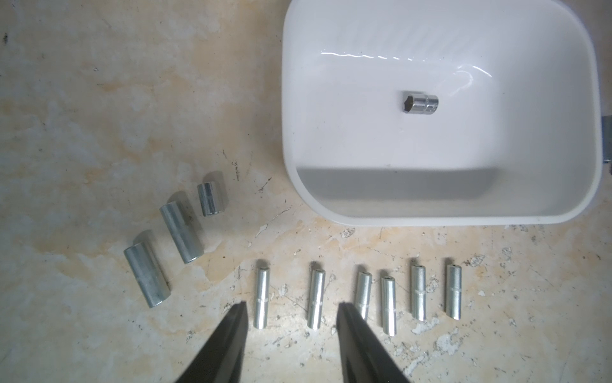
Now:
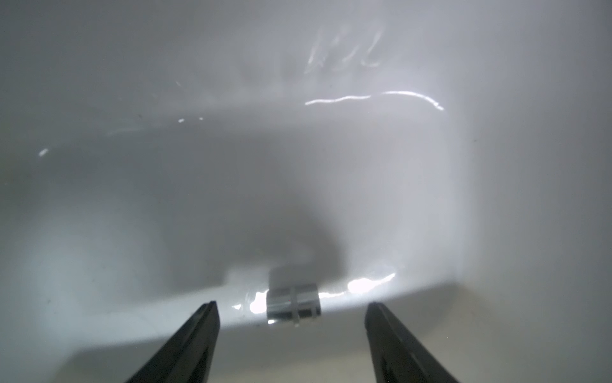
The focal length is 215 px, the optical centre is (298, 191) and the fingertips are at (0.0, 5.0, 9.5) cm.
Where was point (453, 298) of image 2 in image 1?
[495, 176]
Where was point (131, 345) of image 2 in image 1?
[330, 169]
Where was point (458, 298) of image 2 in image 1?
[498, 175]
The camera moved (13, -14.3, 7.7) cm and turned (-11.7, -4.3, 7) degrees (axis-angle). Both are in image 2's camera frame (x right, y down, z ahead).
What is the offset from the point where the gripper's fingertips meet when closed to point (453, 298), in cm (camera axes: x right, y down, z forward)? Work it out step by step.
Same point in image 1: (495, 176)
Lens distortion: small
With the camera's turn undone = (495, 176) rotated by (11.7, 4.3, -7) degrees = (532, 99)
Disparity in y = 99 - 298 = -199 px
Pixels from centre = 99 - 191 = -92 px
Depth = (focal length · move down - pixels from centre · move ahead) / disparity = (215 · (-14.3) - (-92) · 7.7) / (-199) = (-3074.5 - (-708.4)) / (-199) = -2366.1 / (-199) = 11.9 cm
Right of the camera ≈ 8.6 cm
Down from the camera ≈ 5.5 cm
From the fingertips = (right, down, depth) - fingertips = (8.6, 5.5, 11.9) - (0.0, 5.0, 9.5) = (8.6, 0.5, 2.4) cm
Would the fingertips close on that exact spot? no
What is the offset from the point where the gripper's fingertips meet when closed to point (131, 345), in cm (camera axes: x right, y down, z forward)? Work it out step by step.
Same point in image 1: (330, 169)
Lens distortion: small
With the camera's turn undone = (330, 169) rotated by (11.7, 4.3, -7) degrees = (343, 117)
Disparity in y = 117 - 345 = -228 px
Pixels from centre = 117 - 191 = -74 px
Depth = (focal length · move down - pixels from centre · move ahead) / disparity = (215 · (-14.3) - (-74) · 7.7) / (-228) = (-3074.5 - (-569.8)) / (-228) = -2504.7 / (-228) = 11.0 cm
Right of the camera ≈ -8.6 cm
Down from the camera ≈ 7.4 cm
From the fingertips = (right, down, depth) - fingertips = (-8.6, 7.4, 11.0) - (0.0, 5.0, 9.5) = (-8.6, 2.4, 1.5) cm
Would the fingertips close on that exact spot? no
